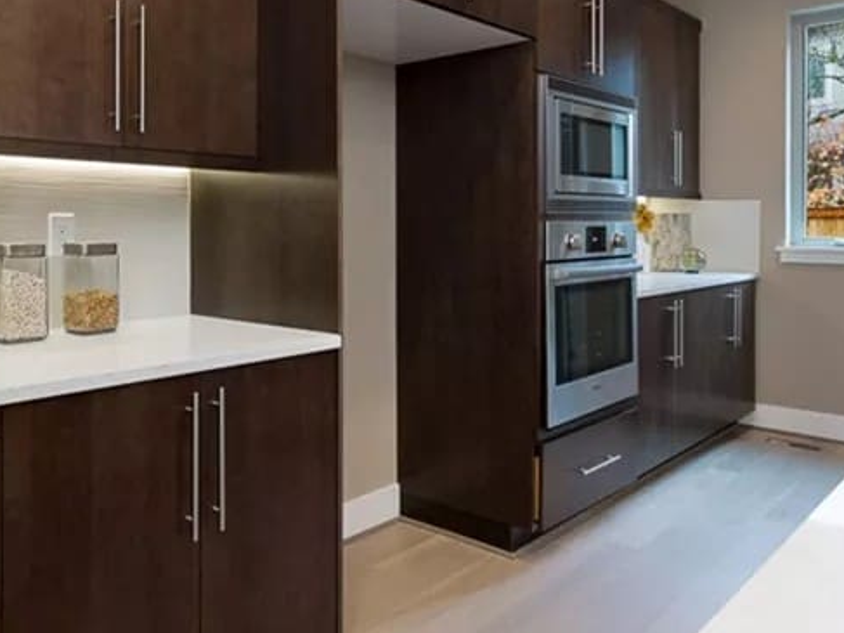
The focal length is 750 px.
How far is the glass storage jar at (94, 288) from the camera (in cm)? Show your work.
Edge pixels: (91, 242), (90, 335)
Real size ≈ 24.6 cm
Size in pixels = √((91 - 90)² + (335 - 242)²) = 93 px
Distance = focal length × real size / size in pixels = 750 × 24.6 / 93 = 198.4 cm
